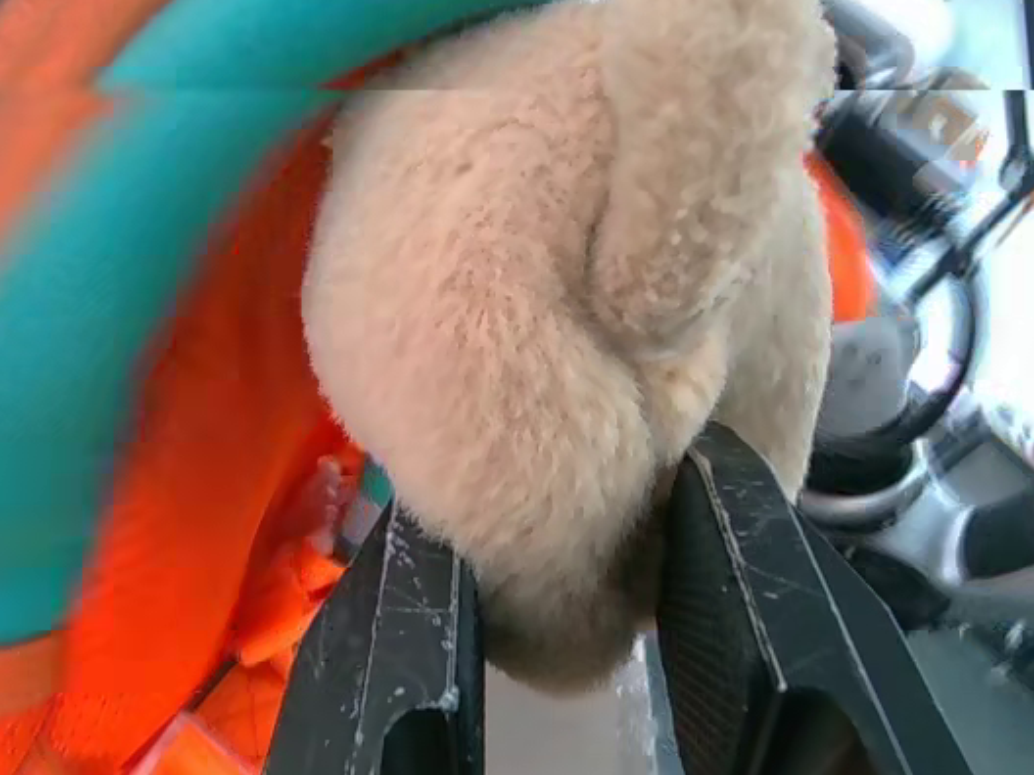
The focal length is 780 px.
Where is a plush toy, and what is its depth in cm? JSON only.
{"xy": [564, 269], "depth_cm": 6.5}
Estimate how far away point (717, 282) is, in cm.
6.4
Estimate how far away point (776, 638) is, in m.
0.061
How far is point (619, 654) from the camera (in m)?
0.081
